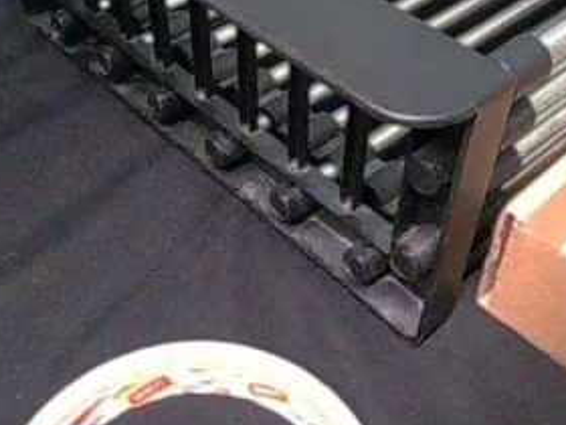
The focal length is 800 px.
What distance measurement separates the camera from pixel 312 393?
0.20 m

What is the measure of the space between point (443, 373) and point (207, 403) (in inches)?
2.53

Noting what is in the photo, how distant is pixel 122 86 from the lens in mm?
297

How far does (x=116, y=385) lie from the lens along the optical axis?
200 millimetres

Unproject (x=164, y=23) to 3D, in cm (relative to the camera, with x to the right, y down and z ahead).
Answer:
(-4.0, -6.3, 27.0)

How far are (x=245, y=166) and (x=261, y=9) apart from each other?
0.301 ft

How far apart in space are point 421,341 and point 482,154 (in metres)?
0.07

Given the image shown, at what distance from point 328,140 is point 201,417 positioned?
0.345ft

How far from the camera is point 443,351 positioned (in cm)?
21.9

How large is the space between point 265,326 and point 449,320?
0.05m

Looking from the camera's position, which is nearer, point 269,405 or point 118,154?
point 269,405

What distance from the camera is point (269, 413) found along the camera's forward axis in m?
0.21

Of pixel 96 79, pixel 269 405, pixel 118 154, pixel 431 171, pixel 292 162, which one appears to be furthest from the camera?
pixel 96 79

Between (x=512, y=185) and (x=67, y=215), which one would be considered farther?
(x=67, y=215)

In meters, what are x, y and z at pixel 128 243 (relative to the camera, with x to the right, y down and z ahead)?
(-0.048, 0.010, 0.248)

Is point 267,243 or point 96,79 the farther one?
point 96,79

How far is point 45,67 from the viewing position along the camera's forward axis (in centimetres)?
31.2

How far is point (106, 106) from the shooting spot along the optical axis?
0.29 m

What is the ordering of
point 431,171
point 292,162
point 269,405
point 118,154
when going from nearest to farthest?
point 431,171, point 269,405, point 292,162, point 118,154

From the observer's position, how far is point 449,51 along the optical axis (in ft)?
0.55

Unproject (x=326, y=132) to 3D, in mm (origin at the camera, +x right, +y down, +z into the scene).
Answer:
(15, -26, 266)

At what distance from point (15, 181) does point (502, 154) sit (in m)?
0.16

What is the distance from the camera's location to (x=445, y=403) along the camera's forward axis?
208mm
